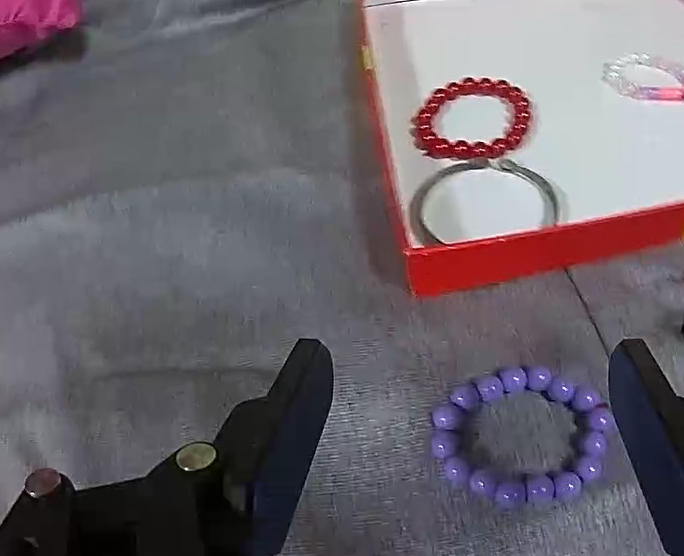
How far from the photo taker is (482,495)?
0.165 m

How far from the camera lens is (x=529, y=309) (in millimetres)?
204

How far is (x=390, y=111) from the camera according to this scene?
0.954ft

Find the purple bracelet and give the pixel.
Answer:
[521,436]

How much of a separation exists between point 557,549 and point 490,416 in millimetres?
53

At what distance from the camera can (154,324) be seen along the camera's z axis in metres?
0.230

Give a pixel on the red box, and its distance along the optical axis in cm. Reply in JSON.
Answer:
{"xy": [646, 235], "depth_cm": 20.0}

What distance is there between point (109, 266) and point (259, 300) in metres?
0.087

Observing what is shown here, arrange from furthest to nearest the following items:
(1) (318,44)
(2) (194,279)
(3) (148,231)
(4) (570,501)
(1) (318,44)
(3) (148,231)
(2) (194,279)
(4) (570,501)

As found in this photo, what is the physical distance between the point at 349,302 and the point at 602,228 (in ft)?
0.342

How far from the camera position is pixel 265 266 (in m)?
0.240

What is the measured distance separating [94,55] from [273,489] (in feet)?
1.548

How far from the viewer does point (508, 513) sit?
0.527 ft

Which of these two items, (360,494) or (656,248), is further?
(656,248)

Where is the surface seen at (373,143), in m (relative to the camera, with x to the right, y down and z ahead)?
(0.016, -0.070, 0.281)

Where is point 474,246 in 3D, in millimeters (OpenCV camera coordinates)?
(48, -11, 196)

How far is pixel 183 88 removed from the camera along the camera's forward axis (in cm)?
35.3

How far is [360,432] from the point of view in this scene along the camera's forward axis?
0.186m

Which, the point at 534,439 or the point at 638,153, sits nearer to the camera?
the point at 534,439
